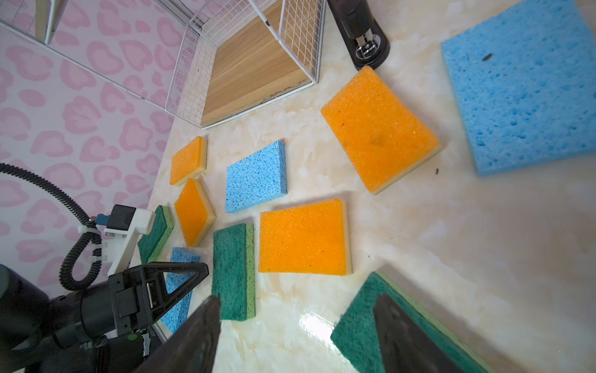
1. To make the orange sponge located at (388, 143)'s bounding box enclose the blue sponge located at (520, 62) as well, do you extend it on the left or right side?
right
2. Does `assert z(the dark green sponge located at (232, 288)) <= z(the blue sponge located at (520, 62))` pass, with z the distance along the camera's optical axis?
no
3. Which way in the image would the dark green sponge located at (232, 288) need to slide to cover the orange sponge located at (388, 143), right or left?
right
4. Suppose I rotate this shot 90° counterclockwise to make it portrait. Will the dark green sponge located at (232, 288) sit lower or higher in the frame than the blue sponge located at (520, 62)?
lower
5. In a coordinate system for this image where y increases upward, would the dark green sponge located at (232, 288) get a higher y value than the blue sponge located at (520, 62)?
no
